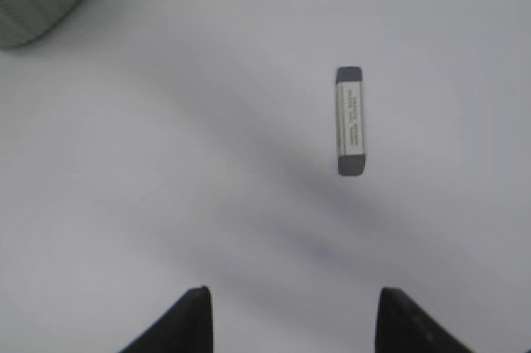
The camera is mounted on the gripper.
1. Should a planner that only sees the left half of the picture be able to grasp the eraser?
[A] no [B] yes
A
2. Suppose the picture is shown in a mirror. Does the eraser then appear on the right?
[A] no [B] yes
A
